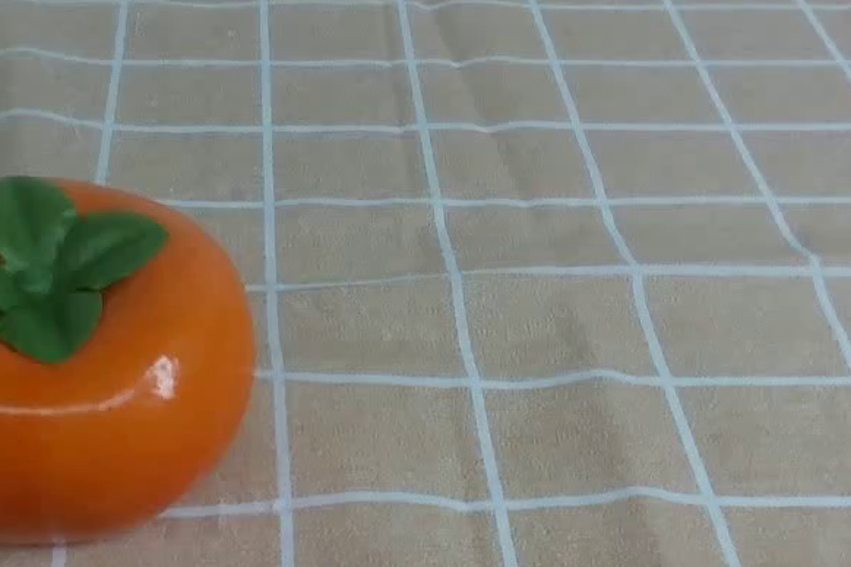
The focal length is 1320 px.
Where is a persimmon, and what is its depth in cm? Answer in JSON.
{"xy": [31, 355], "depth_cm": 24.9}
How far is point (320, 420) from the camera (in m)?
0.317
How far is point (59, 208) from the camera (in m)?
0.276
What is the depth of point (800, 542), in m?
0.291
